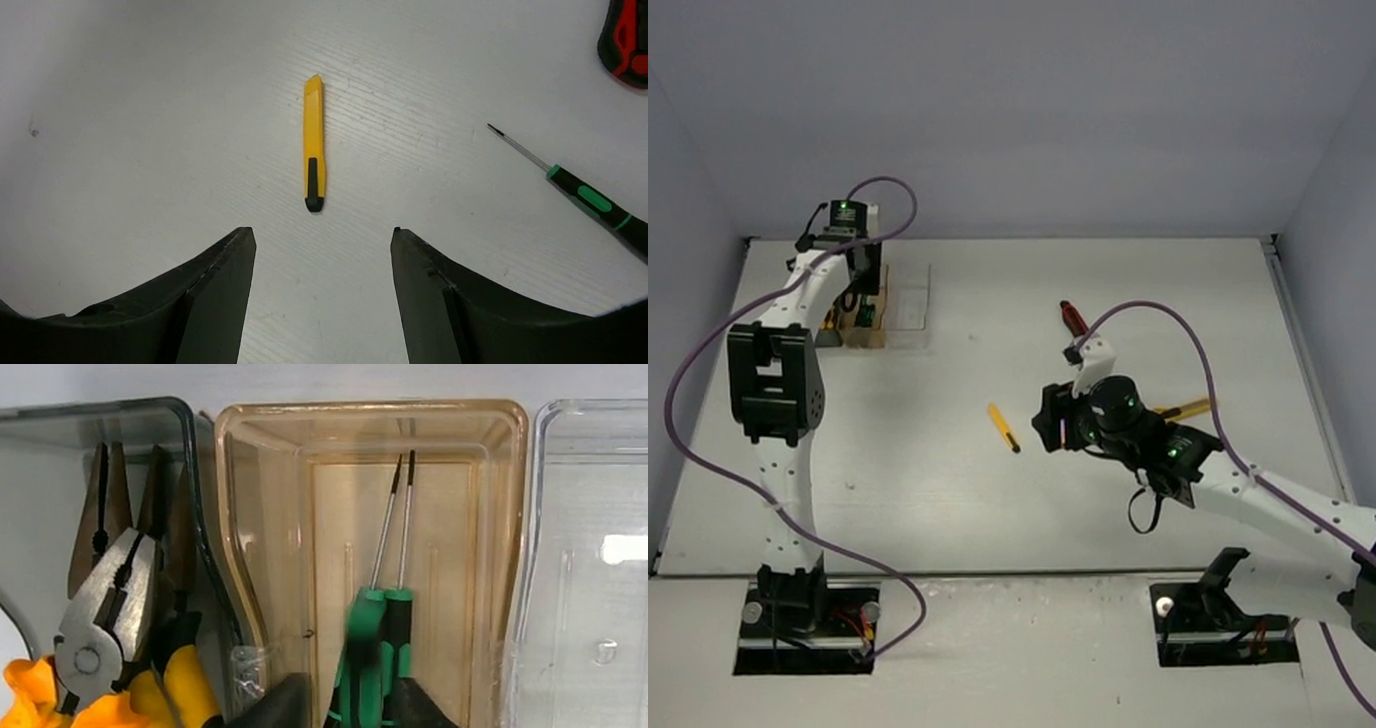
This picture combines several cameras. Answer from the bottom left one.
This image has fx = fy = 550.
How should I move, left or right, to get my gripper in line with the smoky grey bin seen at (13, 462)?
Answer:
left
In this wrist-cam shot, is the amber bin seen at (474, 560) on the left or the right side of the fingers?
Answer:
right
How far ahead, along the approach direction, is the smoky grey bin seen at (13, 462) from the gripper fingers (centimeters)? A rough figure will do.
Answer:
7 centimeters
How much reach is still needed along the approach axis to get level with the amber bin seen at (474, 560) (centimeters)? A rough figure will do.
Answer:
6 centimeters
